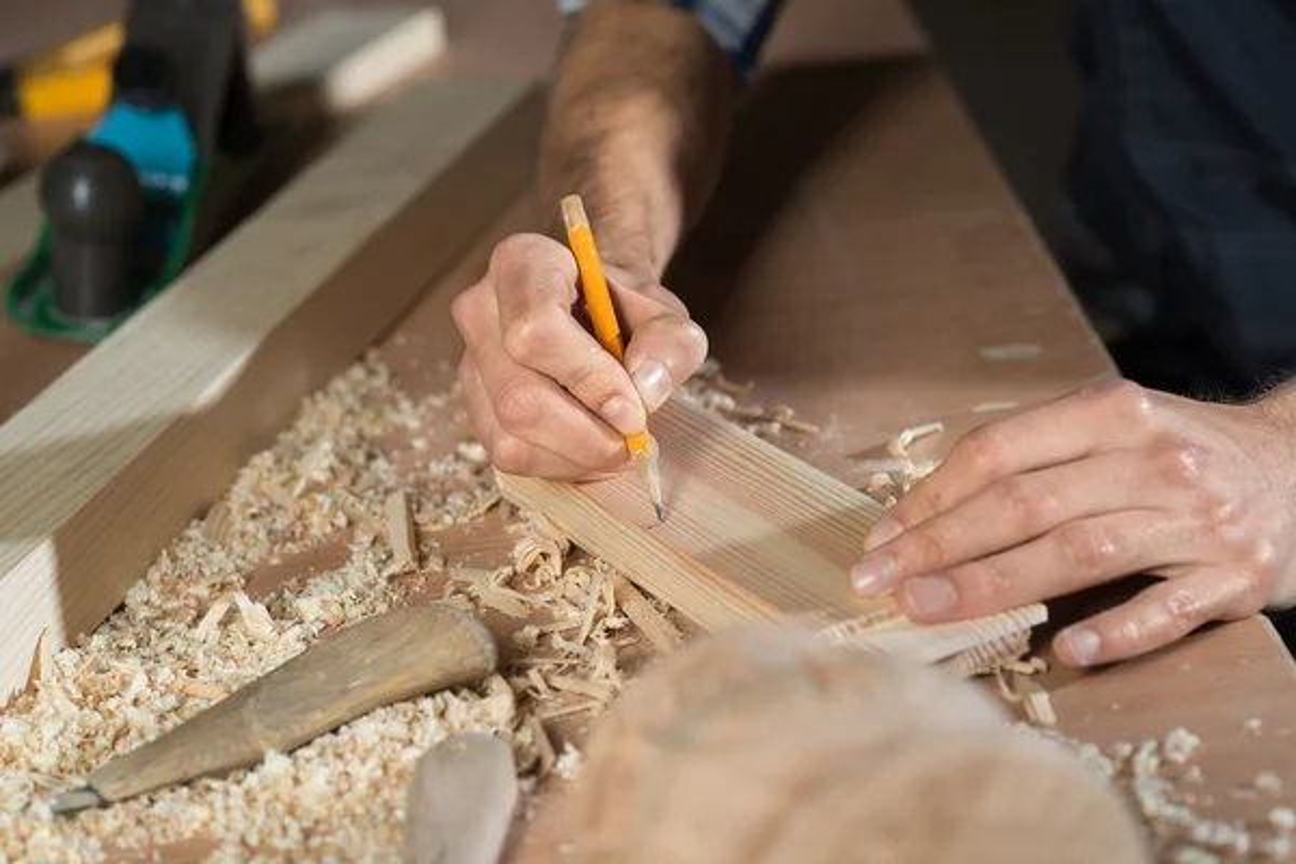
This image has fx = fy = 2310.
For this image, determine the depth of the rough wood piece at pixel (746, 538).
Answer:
33.0 inches
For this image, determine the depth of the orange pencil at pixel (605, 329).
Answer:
34.9 inches
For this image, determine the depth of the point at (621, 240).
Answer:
39.9 inches
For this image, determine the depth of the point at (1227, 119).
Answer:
48.8 inches
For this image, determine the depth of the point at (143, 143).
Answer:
45.2 inches
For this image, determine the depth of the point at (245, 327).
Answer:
40.3 inches
